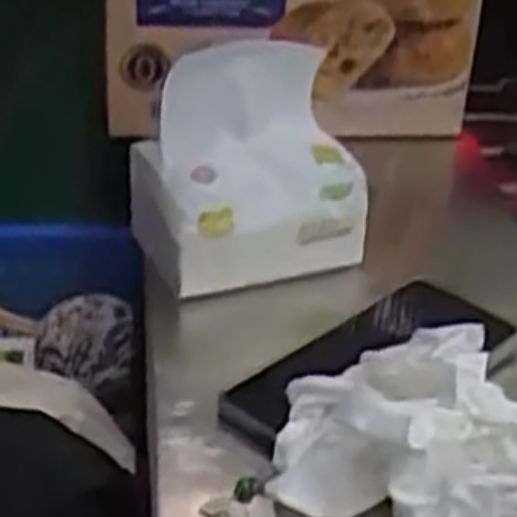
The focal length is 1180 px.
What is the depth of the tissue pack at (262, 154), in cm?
69.6
